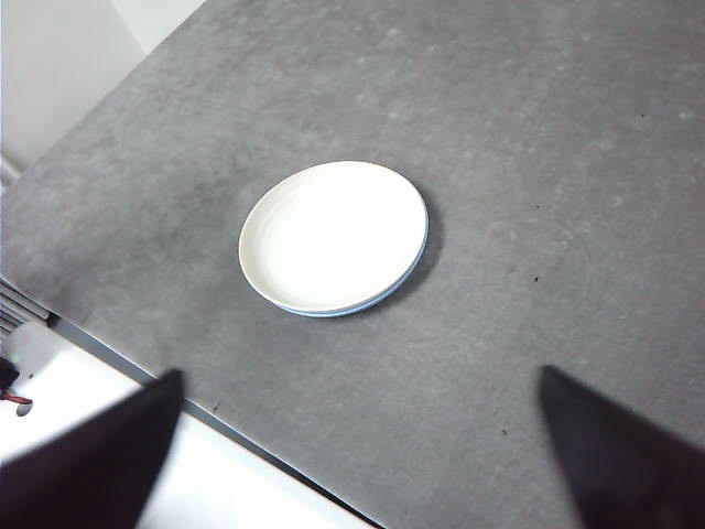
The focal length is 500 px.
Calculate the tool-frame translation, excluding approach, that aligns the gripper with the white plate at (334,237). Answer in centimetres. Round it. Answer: 3 cm to the left, then 10 cm down.
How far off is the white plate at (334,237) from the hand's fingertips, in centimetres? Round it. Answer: 43 cm.
